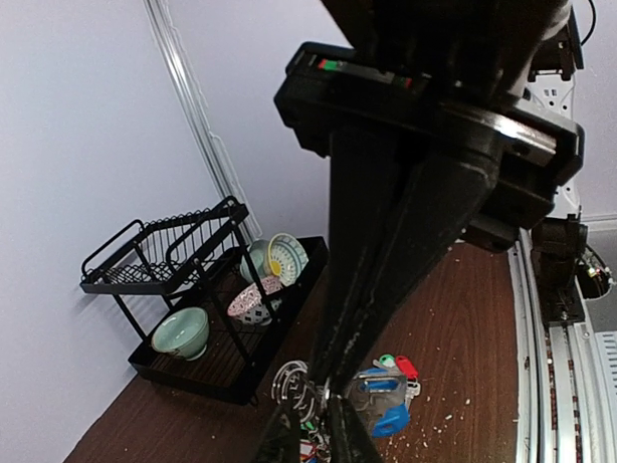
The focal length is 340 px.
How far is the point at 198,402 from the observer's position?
1.660ft

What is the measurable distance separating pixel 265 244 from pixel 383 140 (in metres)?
0.637

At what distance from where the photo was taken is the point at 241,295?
65.9 centimetres

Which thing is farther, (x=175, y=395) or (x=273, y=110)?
(x=273, y=110)

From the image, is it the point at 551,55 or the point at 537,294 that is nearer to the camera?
the point at 551,55

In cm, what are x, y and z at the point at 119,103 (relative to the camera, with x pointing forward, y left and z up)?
(65.4, 43.3, 29.3)

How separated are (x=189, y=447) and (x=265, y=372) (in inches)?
6.95

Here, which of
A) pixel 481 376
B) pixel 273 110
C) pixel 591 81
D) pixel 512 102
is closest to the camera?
pixel 512 102

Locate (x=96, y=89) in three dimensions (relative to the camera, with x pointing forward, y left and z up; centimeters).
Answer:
(60.1, 46.5, 31.3)

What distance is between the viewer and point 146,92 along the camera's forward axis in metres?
0.721

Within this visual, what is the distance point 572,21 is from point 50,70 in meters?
0.866

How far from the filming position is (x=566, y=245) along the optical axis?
14.76 inches

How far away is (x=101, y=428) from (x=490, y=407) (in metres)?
0.663

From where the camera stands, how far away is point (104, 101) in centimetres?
61.9

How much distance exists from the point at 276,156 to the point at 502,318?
24.48 inches

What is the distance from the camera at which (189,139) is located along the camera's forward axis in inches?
33.25

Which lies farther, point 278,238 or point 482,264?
point 278,238

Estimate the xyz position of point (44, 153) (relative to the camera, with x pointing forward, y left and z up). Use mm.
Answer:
(502, 506, 153)

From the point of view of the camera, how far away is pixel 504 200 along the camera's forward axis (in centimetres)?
10.4

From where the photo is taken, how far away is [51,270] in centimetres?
50.4

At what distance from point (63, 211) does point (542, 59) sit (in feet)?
2.647

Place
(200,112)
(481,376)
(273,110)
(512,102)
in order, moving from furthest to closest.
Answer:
(200,112)
(273,110)
(481,376)
(512,102)

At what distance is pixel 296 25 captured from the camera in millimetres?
629
